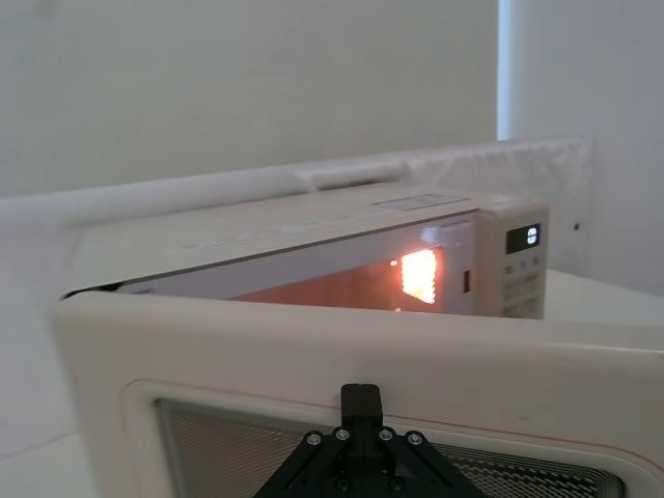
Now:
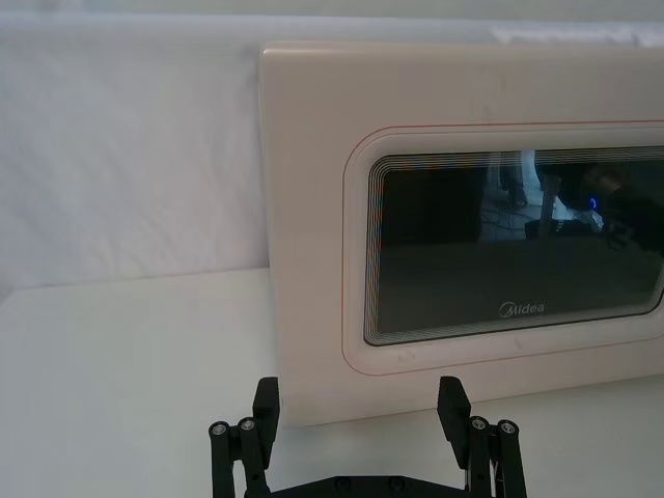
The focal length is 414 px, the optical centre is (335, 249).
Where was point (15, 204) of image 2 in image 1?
out of view
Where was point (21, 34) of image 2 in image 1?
out of view
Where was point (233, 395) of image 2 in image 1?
out of view
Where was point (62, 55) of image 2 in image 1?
out of view
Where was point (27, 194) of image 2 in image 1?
out of view
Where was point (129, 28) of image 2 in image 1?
out of view
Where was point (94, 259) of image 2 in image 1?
out of view
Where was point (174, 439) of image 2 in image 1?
out of view
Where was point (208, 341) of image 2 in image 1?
out of view
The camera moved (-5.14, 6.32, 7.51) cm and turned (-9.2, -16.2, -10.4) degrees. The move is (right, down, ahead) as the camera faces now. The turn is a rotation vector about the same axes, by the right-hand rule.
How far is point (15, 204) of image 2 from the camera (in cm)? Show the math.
Match in image 1: out of view, so can't triangulate
Estimated depth: about 45.4 cm
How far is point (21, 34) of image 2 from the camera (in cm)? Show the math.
Match in image 1: out of view, so can't triangulate
Estimated depth: about 39.3 cm
